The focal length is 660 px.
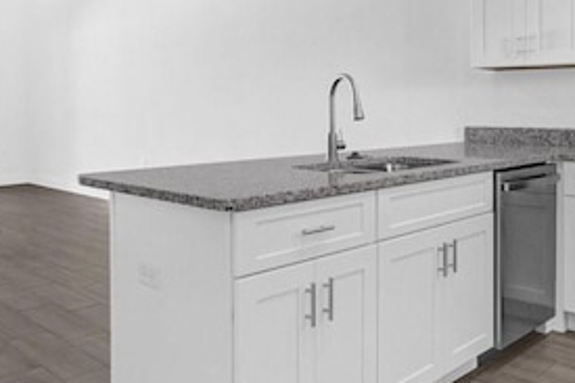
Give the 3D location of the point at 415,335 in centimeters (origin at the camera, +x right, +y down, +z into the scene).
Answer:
(47, 52, 249)

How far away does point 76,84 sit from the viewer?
8031 millimetres

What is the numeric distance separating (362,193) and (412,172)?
0.30 m

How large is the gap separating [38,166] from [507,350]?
7.41m

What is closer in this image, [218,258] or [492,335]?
[218,258]

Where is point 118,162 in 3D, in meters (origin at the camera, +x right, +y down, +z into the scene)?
(-1.93, -0.36, 7.50)

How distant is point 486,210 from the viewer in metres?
2.86

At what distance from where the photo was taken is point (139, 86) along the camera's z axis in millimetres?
7017

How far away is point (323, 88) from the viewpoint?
5.11 metres

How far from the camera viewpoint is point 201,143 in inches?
248

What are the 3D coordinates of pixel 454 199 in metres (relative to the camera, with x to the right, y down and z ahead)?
(0.67, 0.02, 2.66)

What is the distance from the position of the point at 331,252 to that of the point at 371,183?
27 centimetres

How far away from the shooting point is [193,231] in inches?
74.0

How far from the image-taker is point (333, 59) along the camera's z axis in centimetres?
497

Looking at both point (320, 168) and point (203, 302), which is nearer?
point (203, 302)

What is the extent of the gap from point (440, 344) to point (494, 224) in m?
0.61

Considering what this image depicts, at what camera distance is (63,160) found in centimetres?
847

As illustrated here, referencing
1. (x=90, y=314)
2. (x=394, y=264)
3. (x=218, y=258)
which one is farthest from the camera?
(x=90, y=314)

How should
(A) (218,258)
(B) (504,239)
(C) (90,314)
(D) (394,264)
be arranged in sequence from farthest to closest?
(C) (90,314) → (B) (504,239) → (D) (394,264) → (A) (218,258)

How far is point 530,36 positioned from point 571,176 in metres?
0.80

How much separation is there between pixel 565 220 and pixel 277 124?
2732 millimetres

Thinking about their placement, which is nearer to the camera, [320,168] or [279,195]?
[279,195]

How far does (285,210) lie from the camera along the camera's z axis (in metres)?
1.92
